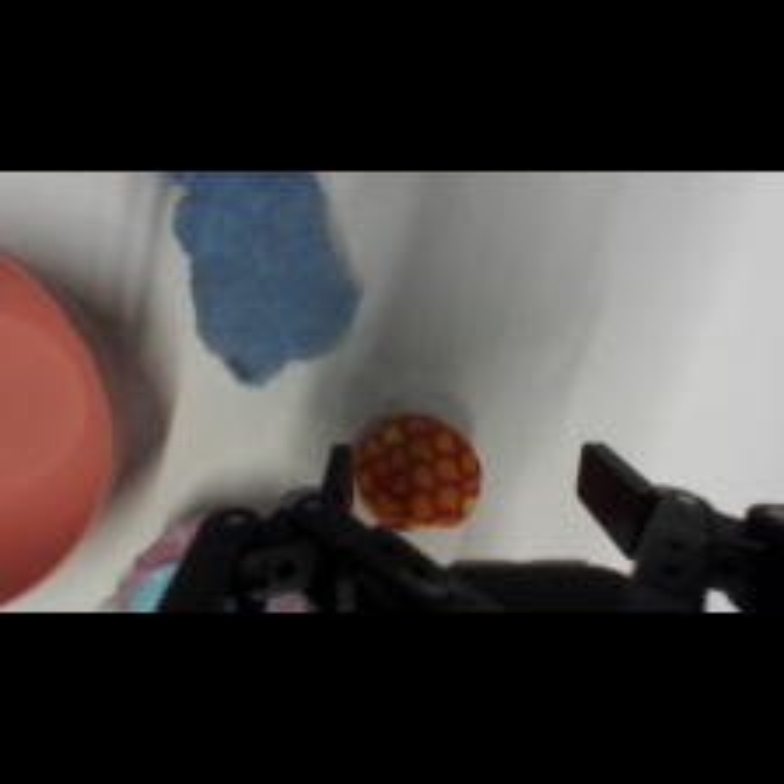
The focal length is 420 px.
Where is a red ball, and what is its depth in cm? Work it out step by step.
Pixel: (418, 470)
Edge pixels: (418, 414), (418, 526)
Apparent size = 526 - 414 = 112 px
True size: about 5.4 cm
Distance from the camera = focal length * true size / apparent size = 420 * 5.4 / 112 = 20.2 cm
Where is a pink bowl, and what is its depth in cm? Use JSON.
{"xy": [43, 428], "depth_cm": 22.1}
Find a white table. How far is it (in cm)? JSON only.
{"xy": [579, 299], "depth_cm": 25.5}
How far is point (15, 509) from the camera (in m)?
0.218
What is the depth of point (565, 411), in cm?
26.6
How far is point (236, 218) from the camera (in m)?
0.176
